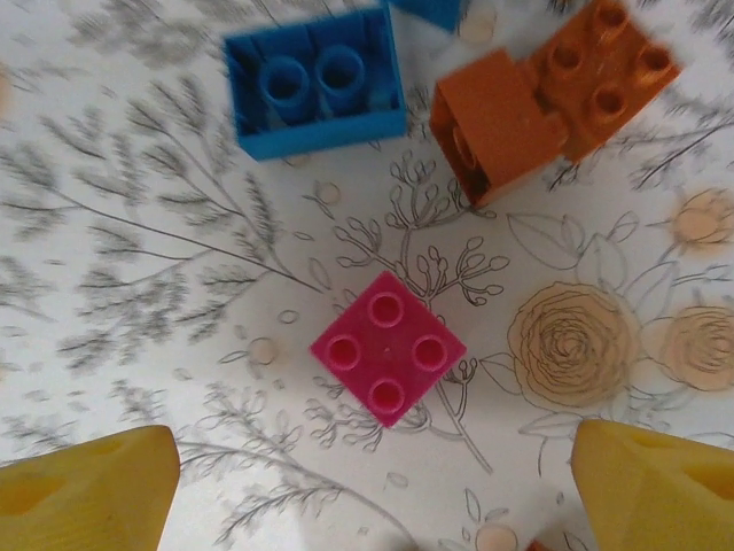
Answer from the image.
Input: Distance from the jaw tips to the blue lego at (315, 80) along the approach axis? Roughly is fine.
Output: 8 cm
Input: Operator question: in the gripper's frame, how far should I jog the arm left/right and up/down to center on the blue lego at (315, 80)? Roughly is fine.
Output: 2 cm left and 7 cm up
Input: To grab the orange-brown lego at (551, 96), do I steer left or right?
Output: Right
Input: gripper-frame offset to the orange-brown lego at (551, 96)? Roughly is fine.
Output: 5 cm right, 6 cm up and 6 cm forward
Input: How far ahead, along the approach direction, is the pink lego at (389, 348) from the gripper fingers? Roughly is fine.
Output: 3 cm
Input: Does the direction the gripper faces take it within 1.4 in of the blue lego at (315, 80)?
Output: No
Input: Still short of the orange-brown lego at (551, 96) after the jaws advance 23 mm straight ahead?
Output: Yes
